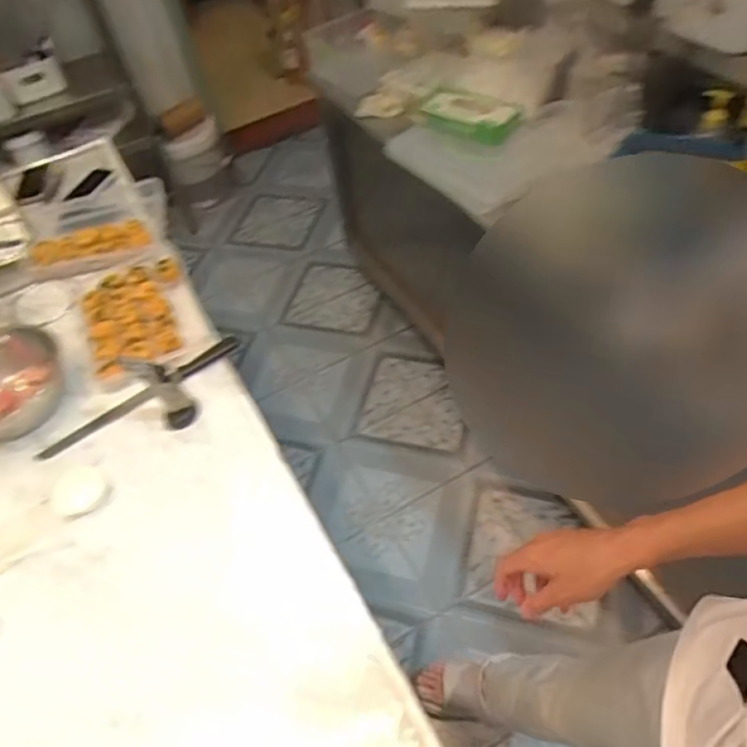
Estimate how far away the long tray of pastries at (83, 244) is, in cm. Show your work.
Opposite edges: (31, 264), (151, 233)
Physical span ≈ 25.0 cm
Span in the image = √((151 - 31)² + (264 - 233)²) = 124 px
Focal length ≈ 570 px
Depth = focal length × physical span / span in the image = 570 × 25.0 / 124 = 114.9 cm
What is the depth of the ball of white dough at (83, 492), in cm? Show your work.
Opposite edges: (51, 492), (109, 492)
Physical span ≈ 8.5 cm
Span in the image = 109 - 51 = 58 px
Depth = focal length × physical span / span in the image = 570 × 8.5 / 58 = 83.5 cm
